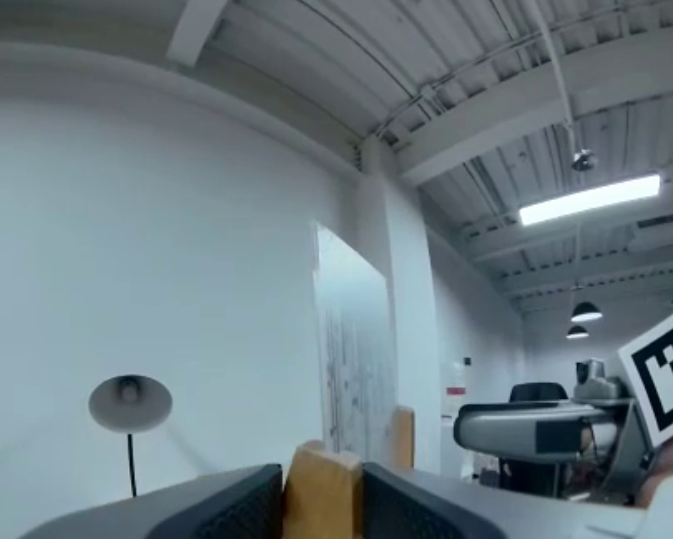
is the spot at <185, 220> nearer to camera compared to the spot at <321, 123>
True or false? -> true
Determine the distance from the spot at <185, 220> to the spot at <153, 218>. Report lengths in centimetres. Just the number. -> 12.7
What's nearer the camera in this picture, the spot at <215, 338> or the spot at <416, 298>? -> spot at <215, 338>
